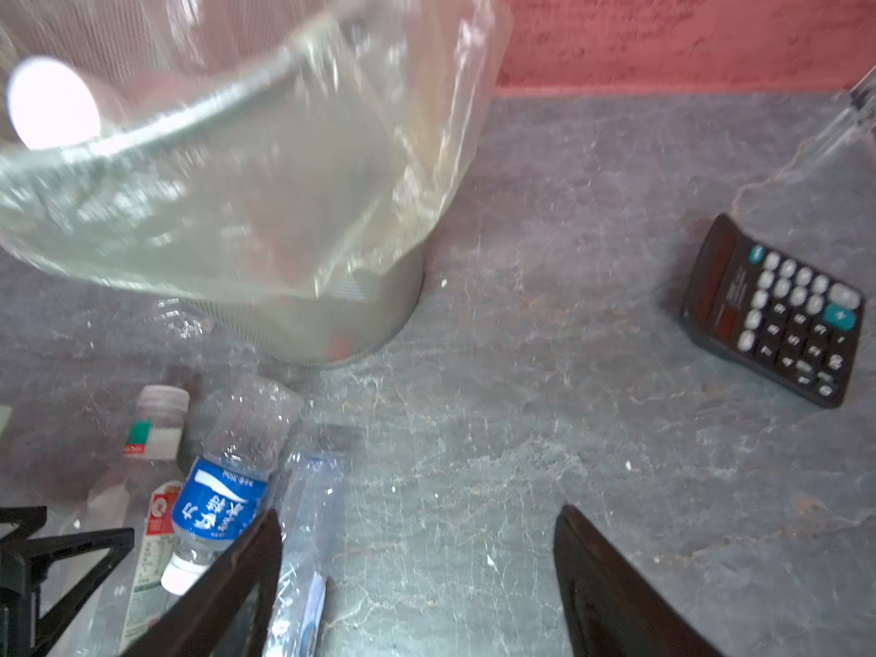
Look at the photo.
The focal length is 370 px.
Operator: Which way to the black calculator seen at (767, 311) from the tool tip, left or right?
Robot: right
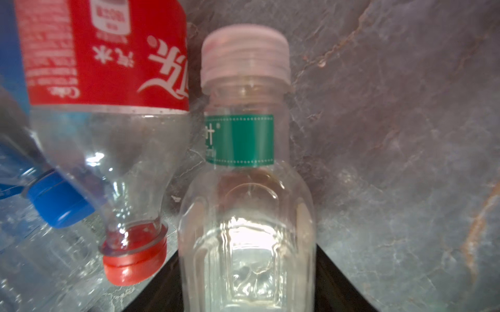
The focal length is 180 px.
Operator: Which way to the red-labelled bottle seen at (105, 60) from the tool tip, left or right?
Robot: left
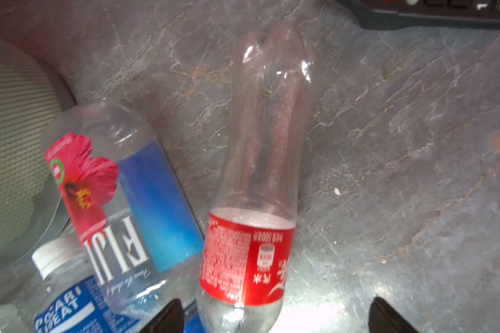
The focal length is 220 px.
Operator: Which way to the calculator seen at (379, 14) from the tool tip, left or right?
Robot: right
